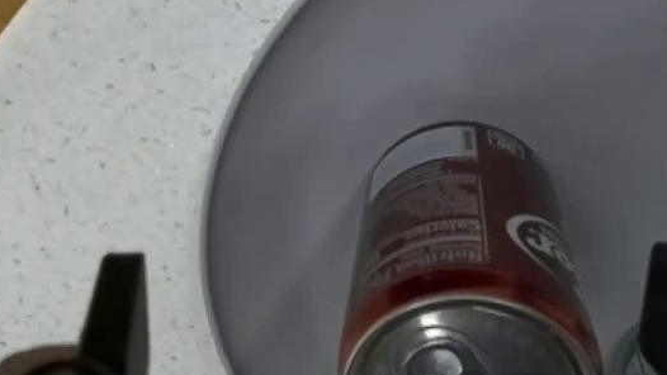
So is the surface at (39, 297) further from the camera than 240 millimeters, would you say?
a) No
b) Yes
b
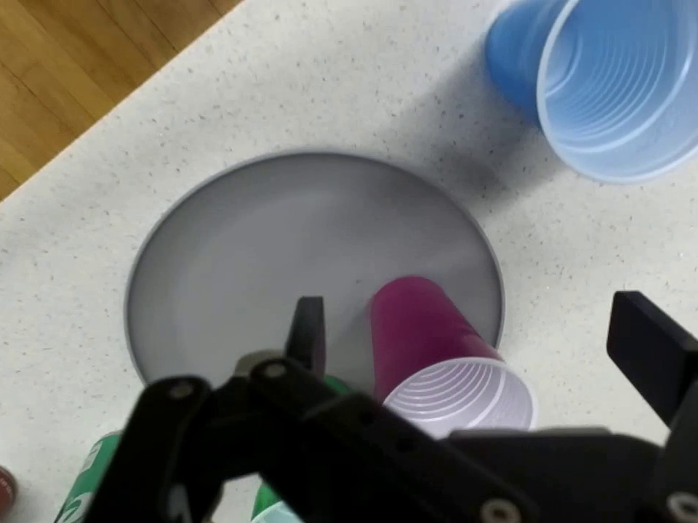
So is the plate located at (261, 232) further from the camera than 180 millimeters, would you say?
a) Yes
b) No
a
